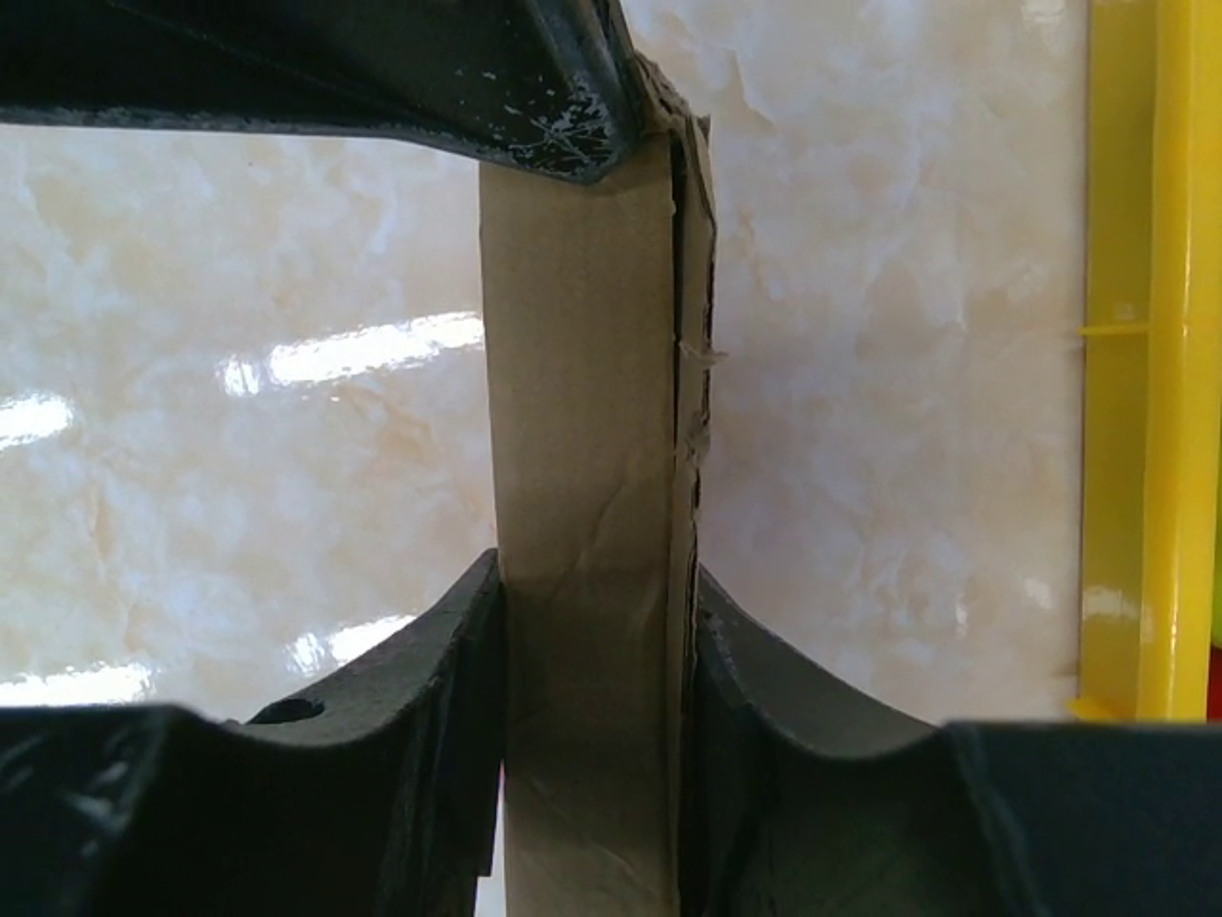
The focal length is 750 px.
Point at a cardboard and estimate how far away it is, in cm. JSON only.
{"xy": [596, 272], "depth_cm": 11.2}
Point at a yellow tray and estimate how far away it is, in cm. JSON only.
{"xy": [1156, 48], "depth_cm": 19.1}
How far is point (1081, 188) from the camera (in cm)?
23.7
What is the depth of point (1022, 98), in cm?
23.4
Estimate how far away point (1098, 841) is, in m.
0.031
